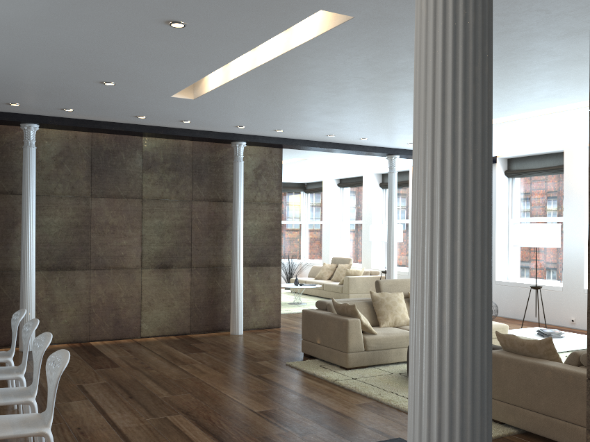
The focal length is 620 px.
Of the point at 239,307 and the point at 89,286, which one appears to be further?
the point at 239,307

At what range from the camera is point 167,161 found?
29.5 feet

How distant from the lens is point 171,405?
543 centimetres

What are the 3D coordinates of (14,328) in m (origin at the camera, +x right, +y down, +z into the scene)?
(-2.46, 0.94, 5.31)

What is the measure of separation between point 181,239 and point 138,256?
2.24 ft

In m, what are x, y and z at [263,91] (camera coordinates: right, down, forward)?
(-0.32, -1.33, 6.35)

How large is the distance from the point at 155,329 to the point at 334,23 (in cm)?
587

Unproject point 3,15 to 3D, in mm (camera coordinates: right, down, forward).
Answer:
(-1965, -1385, 4111)

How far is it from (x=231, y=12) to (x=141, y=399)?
3.53 meters

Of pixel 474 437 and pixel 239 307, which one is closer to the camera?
pixel 474 437

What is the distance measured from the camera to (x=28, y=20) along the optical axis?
4.21m

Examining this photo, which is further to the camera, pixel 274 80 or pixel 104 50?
pixel 274 80

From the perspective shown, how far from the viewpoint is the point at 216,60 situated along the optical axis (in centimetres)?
520

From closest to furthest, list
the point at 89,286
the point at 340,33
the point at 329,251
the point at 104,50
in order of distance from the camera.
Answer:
the point at 340,33
the point at 104,50
the point at 89,286
the point at 329,251

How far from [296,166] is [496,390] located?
29.8 ft

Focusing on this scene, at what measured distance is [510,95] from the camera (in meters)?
6.47

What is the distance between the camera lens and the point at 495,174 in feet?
38.7

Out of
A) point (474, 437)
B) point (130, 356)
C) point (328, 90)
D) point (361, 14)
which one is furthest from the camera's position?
point (130, 356)

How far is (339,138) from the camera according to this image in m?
9.49

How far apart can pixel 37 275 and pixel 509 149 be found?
7.77m

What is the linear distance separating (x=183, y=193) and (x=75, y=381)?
3605 mm

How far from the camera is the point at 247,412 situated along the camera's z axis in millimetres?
5260

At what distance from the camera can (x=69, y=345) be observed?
320 inches
